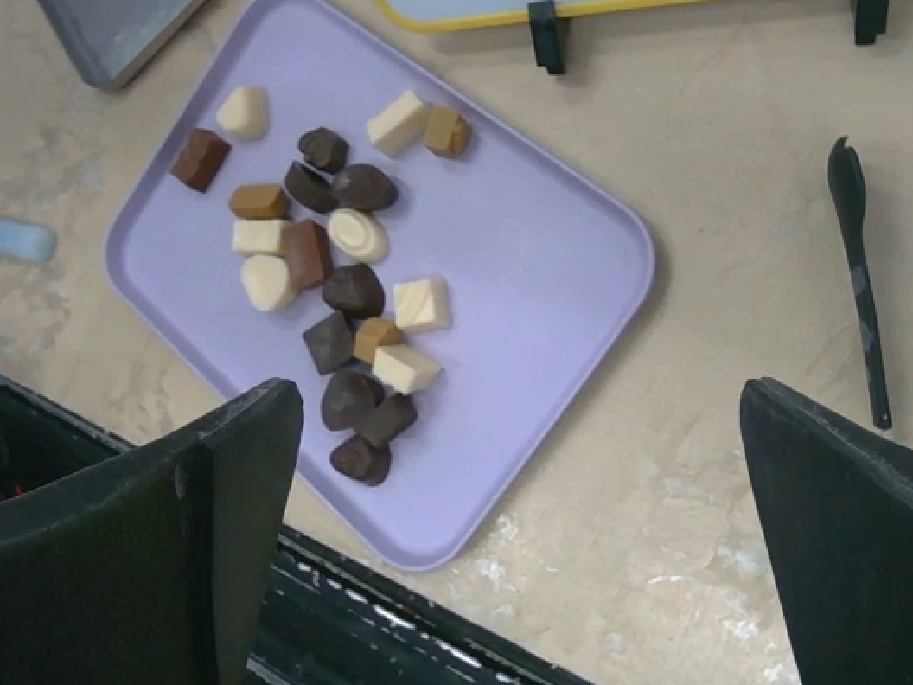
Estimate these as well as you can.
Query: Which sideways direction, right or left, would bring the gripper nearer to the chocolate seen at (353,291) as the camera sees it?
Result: Left.
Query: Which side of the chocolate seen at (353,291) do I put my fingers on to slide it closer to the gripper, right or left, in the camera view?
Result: Left.
